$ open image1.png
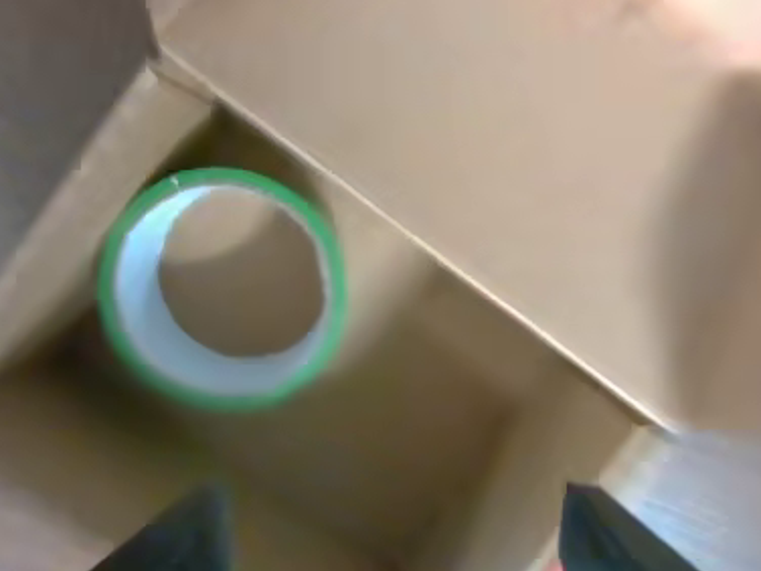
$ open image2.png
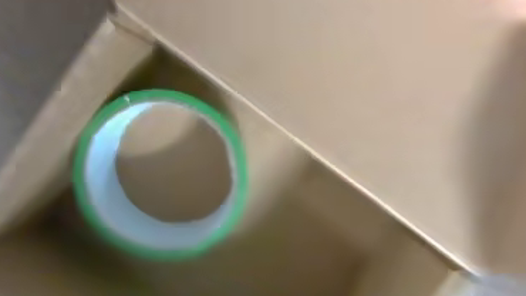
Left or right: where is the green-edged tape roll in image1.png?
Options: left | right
left
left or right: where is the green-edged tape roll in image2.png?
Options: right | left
left
